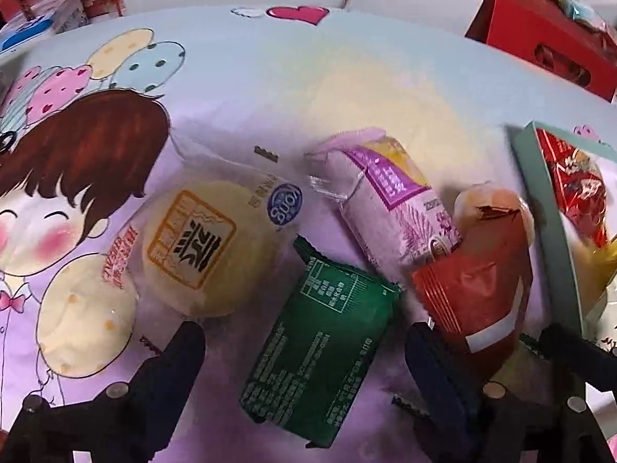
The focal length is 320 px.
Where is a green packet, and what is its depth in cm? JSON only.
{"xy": [318, 343], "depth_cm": 11.7}
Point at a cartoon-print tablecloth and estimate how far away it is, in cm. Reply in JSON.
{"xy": [251, 58], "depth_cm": 19.9}
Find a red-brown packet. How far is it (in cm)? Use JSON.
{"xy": [474, 280], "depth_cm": 10.5}
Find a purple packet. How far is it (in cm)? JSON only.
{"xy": [386, 202], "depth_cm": 12.8}
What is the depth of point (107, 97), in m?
0.179
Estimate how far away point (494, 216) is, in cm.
13.9
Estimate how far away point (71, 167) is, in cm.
15.6
